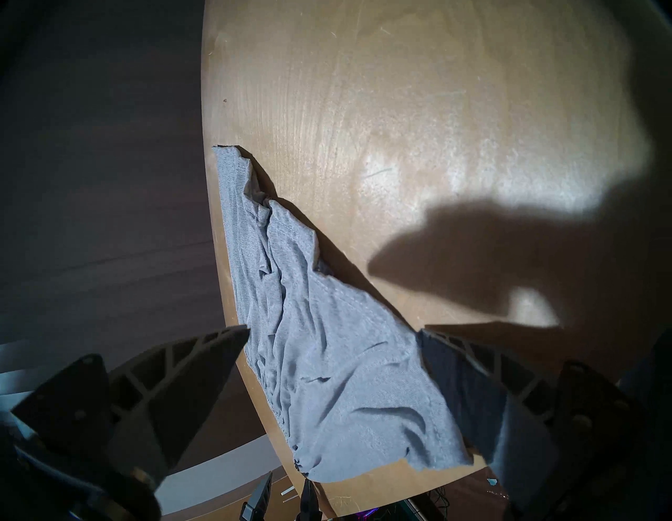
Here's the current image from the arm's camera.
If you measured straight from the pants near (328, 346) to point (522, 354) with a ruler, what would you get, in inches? 5.8 inches
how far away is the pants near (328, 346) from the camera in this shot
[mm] 208 millimetres
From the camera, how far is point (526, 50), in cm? 6.0 centimetres
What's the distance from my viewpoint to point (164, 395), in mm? 57 millimetres
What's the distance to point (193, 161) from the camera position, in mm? 942 millimetres
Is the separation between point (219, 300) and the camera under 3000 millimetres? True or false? true
